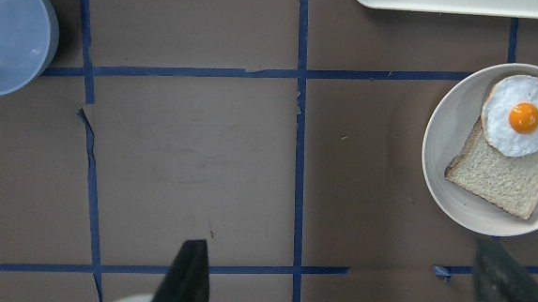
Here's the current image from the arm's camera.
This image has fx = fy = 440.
Q1. distance gripper fingertips→the fried egg, in inches?
A1. about 15.3 inches

Q2. from the fingertips, is the bread under 10 inches away
True or false?
A2. false

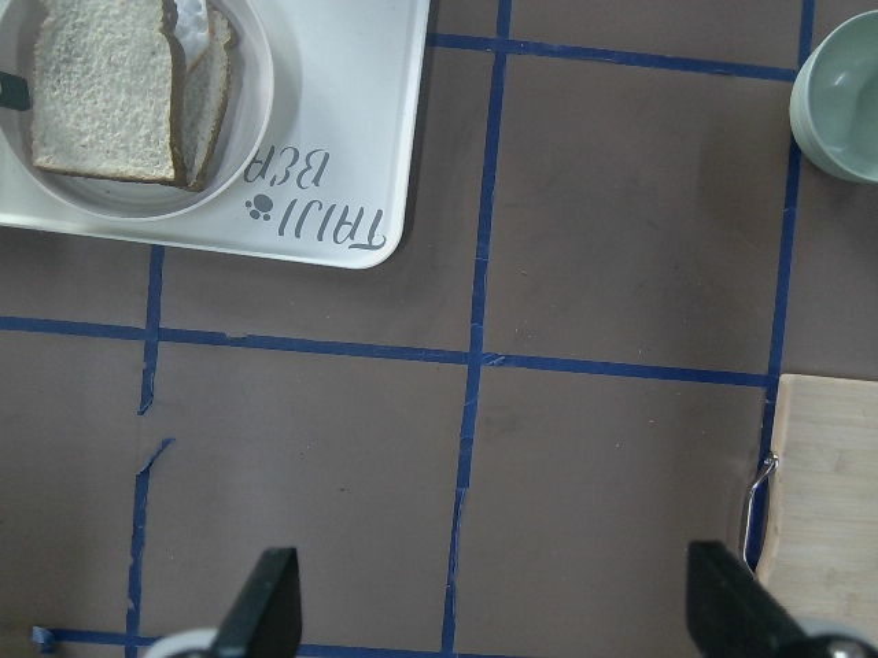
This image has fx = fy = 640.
Q3. distance gripper fingertips→the bread at (107, 55), in inches?
A3. about 17.2 inches

Q4. from the fingertips, is the plate at (132, 202) under 10 inches away
True or false?
A4. false

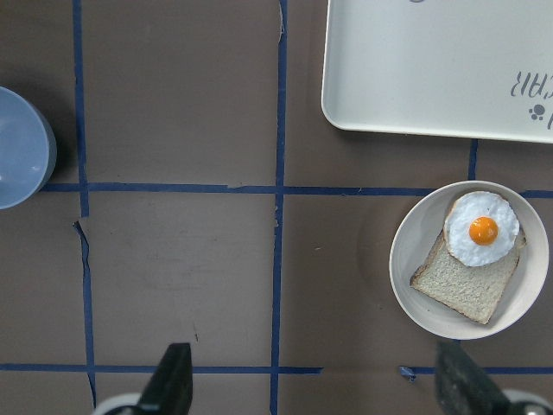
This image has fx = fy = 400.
Q5. distance gripper fingertips→the fried egg, in inches?
A5. about 15.4 inches

Q6. from the fingertips, is the plate at (417, 233) under 10 inches away
True or false?
A6. false

